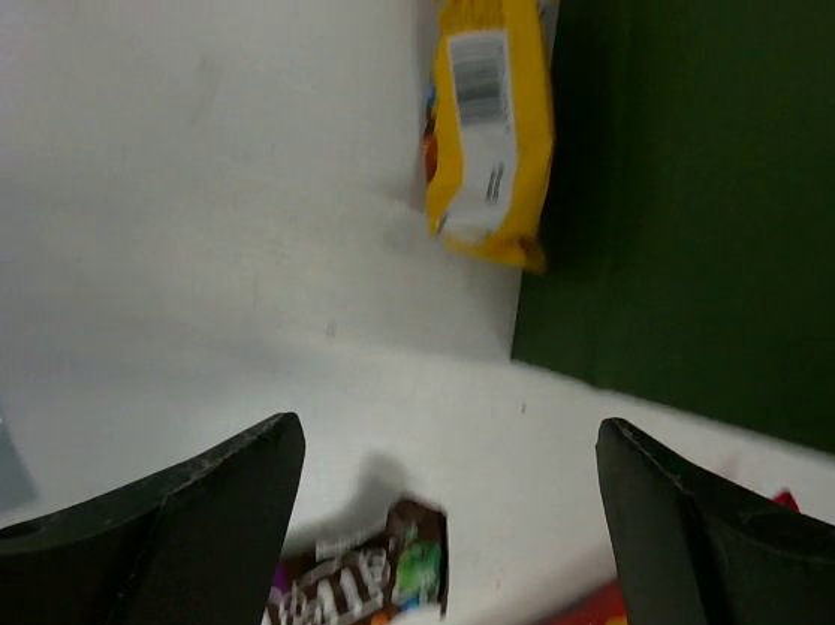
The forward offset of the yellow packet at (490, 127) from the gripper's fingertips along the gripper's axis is 4.5 inches.
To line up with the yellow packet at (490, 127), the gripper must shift right.
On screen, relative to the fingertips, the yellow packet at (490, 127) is higher.
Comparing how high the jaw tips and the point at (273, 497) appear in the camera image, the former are higher.
